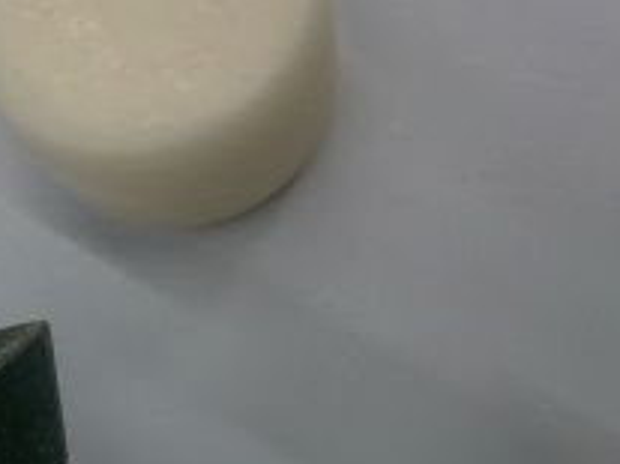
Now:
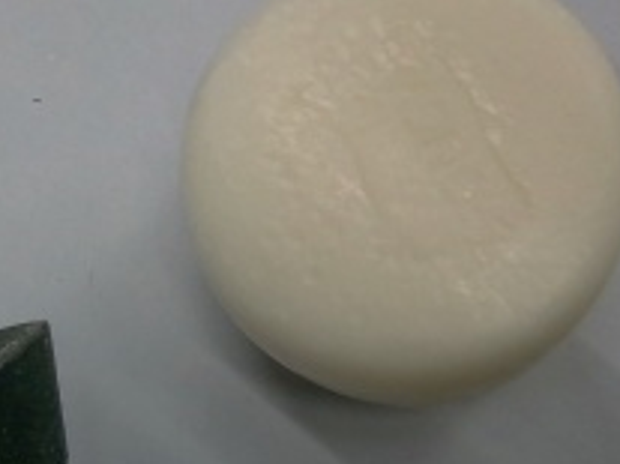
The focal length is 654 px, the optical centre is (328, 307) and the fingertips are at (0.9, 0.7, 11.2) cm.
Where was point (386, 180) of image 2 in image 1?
[122, 16]
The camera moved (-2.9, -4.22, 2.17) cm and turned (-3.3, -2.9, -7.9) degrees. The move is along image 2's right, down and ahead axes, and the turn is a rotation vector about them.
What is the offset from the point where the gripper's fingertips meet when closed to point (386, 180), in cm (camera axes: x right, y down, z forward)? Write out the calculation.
In image 1: (122, 16)
Lens distortion: small
Without the rotation = (122, 16) rotated by (3.3, 2.9, 7.9) degrees = (197, -50)
Parallax in y = -50 - 180 = -230 px
Pixels from centre = -50 - 307 = -357 px
Depth = (focal length * move down - pixels from centre * move ahead) / parallax = (654 * (-4.22) - (-357) * 2.17) / (-230) = (-2759.88 - (-774.69)) / (-230) = -1985.19 / (-230) = 8.6 cm
Right of the camera = (x - centre x) * depth / focal length = (386 - 328) * 8.6 / 654 = 0.8 cm
Down from the camera = (y - centre y) * depth / focal length = (180 - 307) * 8.6 / 654 = -1.7 cm
Offset = (right, down, depth) - fingertips = (0.8, -1.7, 8.6) - (0.9, 0.7, 11.2) = (-0.1, -2.4, -2.6) cm
Would the fingertips close on that exact spot? no
